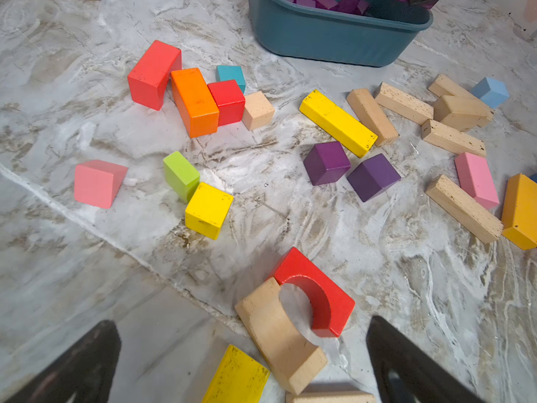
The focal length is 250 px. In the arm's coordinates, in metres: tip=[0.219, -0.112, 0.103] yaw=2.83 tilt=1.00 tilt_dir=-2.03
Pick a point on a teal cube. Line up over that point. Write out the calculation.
Teal cube: pixel (226, 73)
Where the gripper would land: (215, 335)
Gap right in the picture: about -0.002 m
Gap up in the picture: about 0.242 m
Picture right, in the arm's axes = (cos(yaw), sin(yaw)) = (cos(2.83), sin(2.83)) = (-0.952, 0.307)
Picture up, in the arm's axes = (-sin(yaw), cos(yaw)) = (-0.307, -0.952)
Move = gap right * picture right + gap up * picture up = -0.002 * (-0.952, 0.307) + 0.242 * (-0.307, -0.952) = (-0.072, -0.231) m
New position = tip + move = (0.219, -0.112) + (-0.072, -0.231) = (0.147, -0.343) m
Length of the move = sqrt((-0.072)^2 + (-0.231)^2) = 0.242 m
Lined up to begin with (within 0.02 m)? 0.242 >= 0.02, so no
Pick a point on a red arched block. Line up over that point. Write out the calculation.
Red arched block: pixel (332, 303)
Where the gripper would land: (215, 335)
Gap right in the picture: about 0.079 m
Gap up in the picture: about 0.017 m
Picture right, in the arm's axes = (cos(yaw), sin(yaw)) = (cos(2.83), sin(2.83)) = (-0.952, 0.307)
Picture up, in the arm's axes = (-sin(yaw), cos(yaw)) = (-0.307, -0.952)
Move = gap right * picture right + gap up * picture up = 0.079 * (-0.952, 0.307) + 0.017 * (-0.307, -0.952) = (-0.080, 0.008) m
New position = tip + move = (0.219, -0.112) + (-0.080, 0.008) = (0.139, -0.104) m
Length of the move = sqrt((-0.080)^2 + 0.008^2) = 0.080 m
Lined up to begin with (within 0.02 m)? 0.080 >= 0.02, so no
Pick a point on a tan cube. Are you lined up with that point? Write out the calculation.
Tan cube: pixel (258, 113)
Where the gripper would land: (215, 335)
Gap right in the picture: about 0.033 m
Gap up in the picture: about 0.186 m
Picture right, in the arm's axes = (cos(yaw), sin(yaw)) = (cos(2.83), sin(2.83)) = (-0.952, 0.307)
Picture up, in the arm's axes = (-sin(yaw), cos(yaw)) = (-0.307, -0.952)
Move = gap right * picture right + gap up * picture up = 0.033 * (-0.952, 0.307) + 0.186 * (-0.307, -0.952) = (-0.089, -0.167) m
New position = tip + move = (0.219, -0.112) + (-0.089, -0.167) = (0.130, -0.279) m
Length of the move = sqrt((-0.089)^2 + (-0.167)^2) = 0.189 m
Lined up (within 0.02 m)? 0.189 >= 0.02, so no
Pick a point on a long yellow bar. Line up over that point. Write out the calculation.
Long yellow bar: pixel (337, 122)
Where the gripper would land: (215, 335)
Gap right in the picture: about 0.124 m
Gap up in the picture: about 0.194 m
Picture right, in the arm's axes = (cos(yaw), sin(yaw)) = (cos(2.83), sin(2.83)) = (-0.952, 0.307)
Picture up, in the arm's axes = (-sin(yaw), cos(yaw)) = (-0.307, -0.952)
Move = gap right * picture right + gap up * picture up = 0.124 * (-0.952, 0.307) + 0.194 * (-0.307, -0.952) = (-0.178, -0.147) m
New position = tip + move = (0.219, -0.112) + (-0.178, -0.147) = (0.041, -0.259) m
Length of the move = sqrt((-0.178)^2 + (-0.147)^2) = 0.231 m
Lined up to begin with (within 0.02 m)? 0.231 >= 0.02, so no
